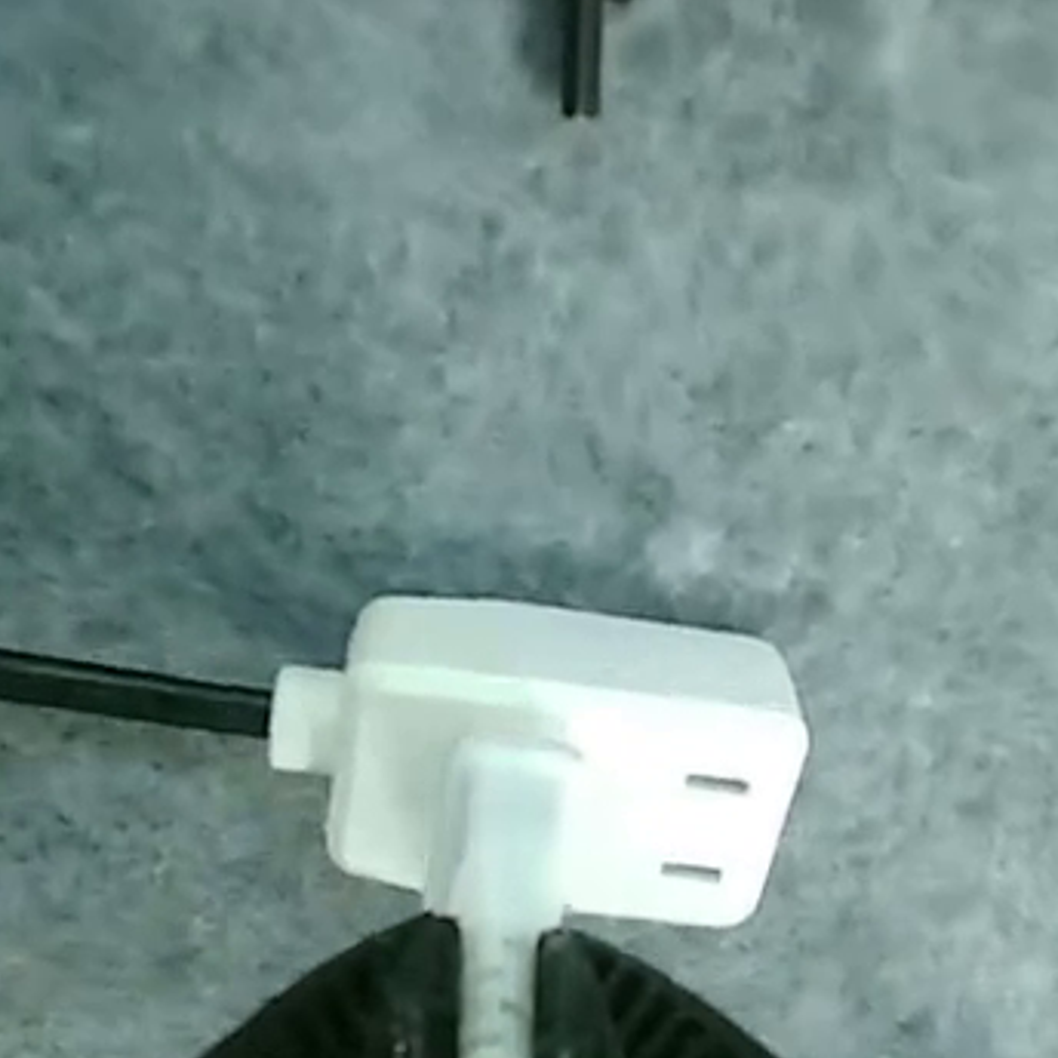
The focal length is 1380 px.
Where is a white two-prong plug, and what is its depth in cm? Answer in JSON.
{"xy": [533, 761], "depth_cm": 13.0}
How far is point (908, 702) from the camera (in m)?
0.165
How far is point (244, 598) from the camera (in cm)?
15.4
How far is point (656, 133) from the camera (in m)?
0.133
